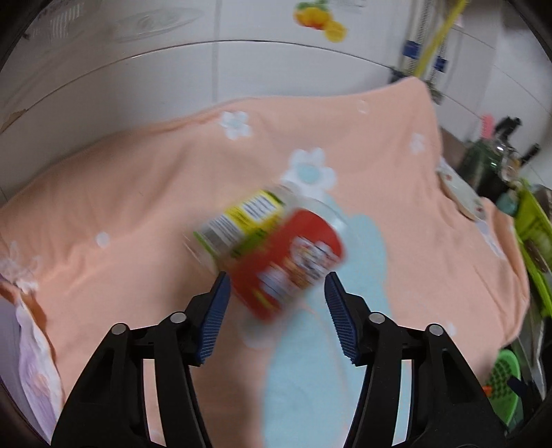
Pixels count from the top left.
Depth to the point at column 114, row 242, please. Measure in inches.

Roughly 8.7 in from the viewpoint.

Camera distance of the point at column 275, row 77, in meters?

I'd say 0.235 m.

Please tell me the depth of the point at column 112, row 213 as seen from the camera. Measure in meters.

Looks like 0.198 m.

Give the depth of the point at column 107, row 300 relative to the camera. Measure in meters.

Roughly 0.182 m from the viewpoint.

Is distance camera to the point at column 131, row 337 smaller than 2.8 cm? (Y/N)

N

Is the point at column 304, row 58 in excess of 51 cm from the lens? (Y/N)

N

